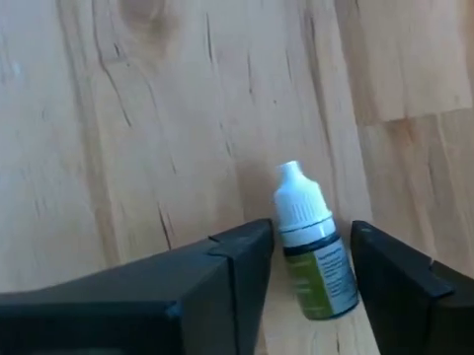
> My camera shows the white pointed cap at (301, 202); should I move up or down in this frame to point straight at it?
Up
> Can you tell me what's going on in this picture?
A small dropper-style bottle with a white top and a green label sits between two black gripper fingers over a light wooden surface.
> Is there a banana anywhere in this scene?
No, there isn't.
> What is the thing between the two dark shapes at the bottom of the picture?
A small dropper-style bottle
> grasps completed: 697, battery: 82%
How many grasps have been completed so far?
697 grasps
